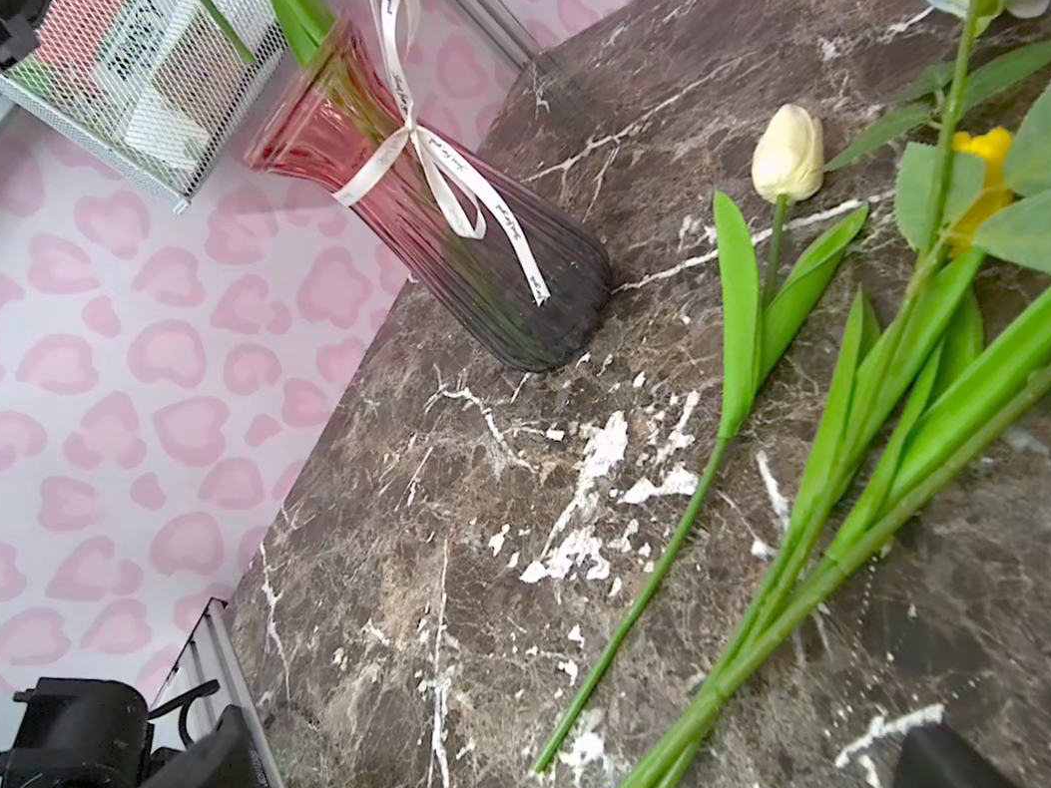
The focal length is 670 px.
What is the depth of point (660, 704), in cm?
27.8
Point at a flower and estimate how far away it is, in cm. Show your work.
Pixel: (784, 171)
Edges: (787, 105), (787, 198)
Size in the image = 198 - 105 = 93 px
Actual size: about 4.7 cm
Distance = focal length * actual size / size in the image = 670 * 4.7 / 93 = 33.9 cm
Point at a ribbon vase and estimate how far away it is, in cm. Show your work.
Pixel: (444, 196)
Edges: (311, 62), (607, 294)
Size in the image = sqrt((607 - 311)^2 + (294 - 62)^2) = 376 px
Actual size: about 20.7 cm
Distance = focal length * actual size / size in the image = 670 * 20.7 / 376 = 36.9 cm
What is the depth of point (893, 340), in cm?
25.5
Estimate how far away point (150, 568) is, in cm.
72.3
